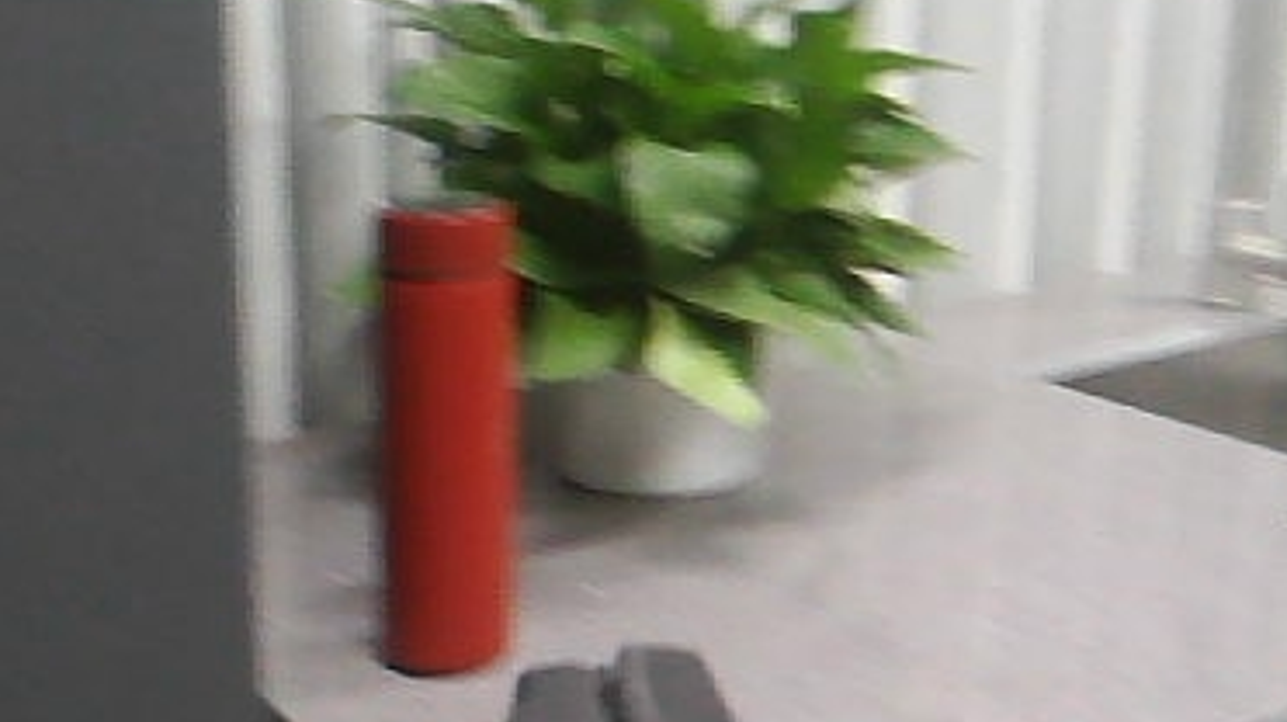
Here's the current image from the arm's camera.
Question: Could you tell me the width of the red bottle near <445, 435> (millimeters)? Reply in plain English.
Answer: Around 67 mm across.

Question: Determine the length of the red bottle near <445, 435>. Measure in millimeters. Reply in plain English.
Answer: 227 mm.

Question: distance camera the red bottle near <445, 435>
Measure in millimeters. Reply in plain English.
Answer: It's 782 mm away.

